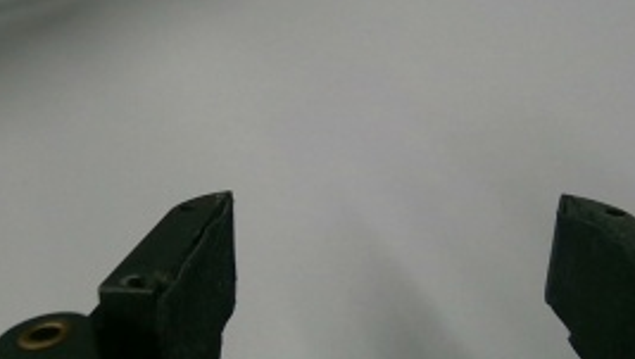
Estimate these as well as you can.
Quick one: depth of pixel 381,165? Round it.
About 21 centimetres from the camera.
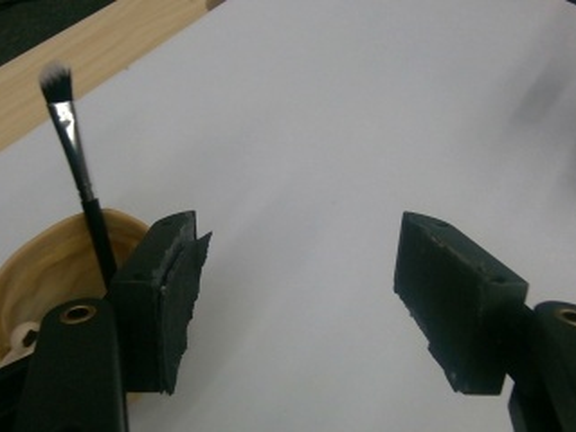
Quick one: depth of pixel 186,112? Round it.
About 30 centimetres from the camera.
